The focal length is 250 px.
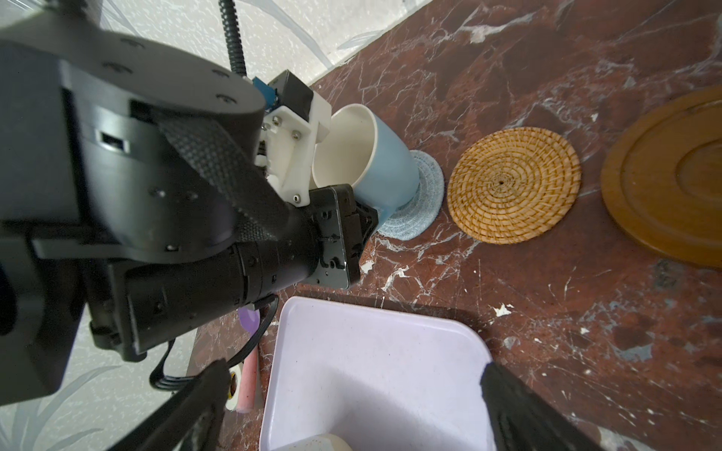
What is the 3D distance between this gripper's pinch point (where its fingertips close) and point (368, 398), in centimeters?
22.3

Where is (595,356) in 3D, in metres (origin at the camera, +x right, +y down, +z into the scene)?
(0.167, 0.082, 0.173)

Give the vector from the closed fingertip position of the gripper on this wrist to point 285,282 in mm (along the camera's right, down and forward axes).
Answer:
(-42, -16, 73)

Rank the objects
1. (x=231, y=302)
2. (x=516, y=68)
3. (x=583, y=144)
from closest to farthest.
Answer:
(x=231, y=302), (x=583, y=144), (x=516, y=68)

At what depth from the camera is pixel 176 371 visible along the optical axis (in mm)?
686

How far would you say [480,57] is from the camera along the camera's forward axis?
292mm

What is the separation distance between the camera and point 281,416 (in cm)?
36.5

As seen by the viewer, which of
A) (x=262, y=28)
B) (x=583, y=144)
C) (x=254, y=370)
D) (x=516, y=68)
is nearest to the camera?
(x=583, y=144)

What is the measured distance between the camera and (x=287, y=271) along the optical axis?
163mm

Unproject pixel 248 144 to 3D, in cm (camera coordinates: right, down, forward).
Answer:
(-3.7, -2.7, 9.1)

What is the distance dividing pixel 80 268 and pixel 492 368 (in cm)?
16.0

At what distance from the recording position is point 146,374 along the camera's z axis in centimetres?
64.4

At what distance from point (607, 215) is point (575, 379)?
112mm

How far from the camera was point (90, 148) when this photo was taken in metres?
0.073

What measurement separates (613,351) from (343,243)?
19.1 centimetres

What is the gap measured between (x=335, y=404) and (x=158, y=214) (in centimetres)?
30.3

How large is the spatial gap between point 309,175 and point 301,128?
0.034m

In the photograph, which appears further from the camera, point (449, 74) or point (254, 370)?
point (254, 370)

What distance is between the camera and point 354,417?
0.932 ft

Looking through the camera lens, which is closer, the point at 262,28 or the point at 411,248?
the point at 411,248

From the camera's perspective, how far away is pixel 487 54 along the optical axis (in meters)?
0.287

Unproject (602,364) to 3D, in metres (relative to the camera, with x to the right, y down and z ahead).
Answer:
(0.169, 0.086, 0.170)

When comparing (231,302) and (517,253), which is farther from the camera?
(517,253)

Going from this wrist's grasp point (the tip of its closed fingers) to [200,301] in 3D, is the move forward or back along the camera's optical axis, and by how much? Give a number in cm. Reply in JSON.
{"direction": "forward", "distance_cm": 2.9}

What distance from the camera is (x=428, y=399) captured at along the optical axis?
0.774 feet

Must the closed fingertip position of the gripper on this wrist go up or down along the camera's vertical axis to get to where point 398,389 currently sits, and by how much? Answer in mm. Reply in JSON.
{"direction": "down", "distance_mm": 104}

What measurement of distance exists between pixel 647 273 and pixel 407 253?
0.596 ft
